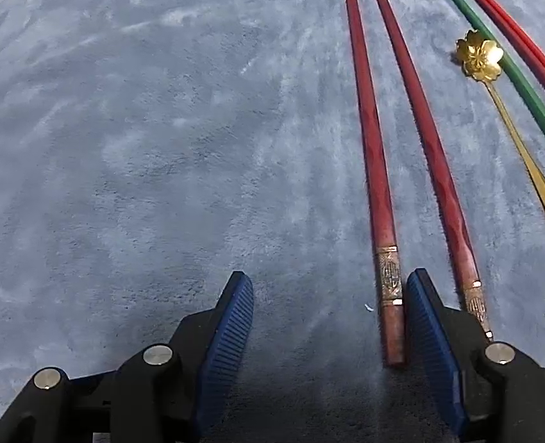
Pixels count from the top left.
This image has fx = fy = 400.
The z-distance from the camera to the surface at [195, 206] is 6in.
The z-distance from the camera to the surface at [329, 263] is 5in.
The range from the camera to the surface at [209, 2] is 7in.
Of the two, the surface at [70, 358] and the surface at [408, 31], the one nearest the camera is the surface at [70, 358].
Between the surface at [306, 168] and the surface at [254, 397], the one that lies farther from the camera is the surface at [306, 168].
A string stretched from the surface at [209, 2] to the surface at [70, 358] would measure 7in.
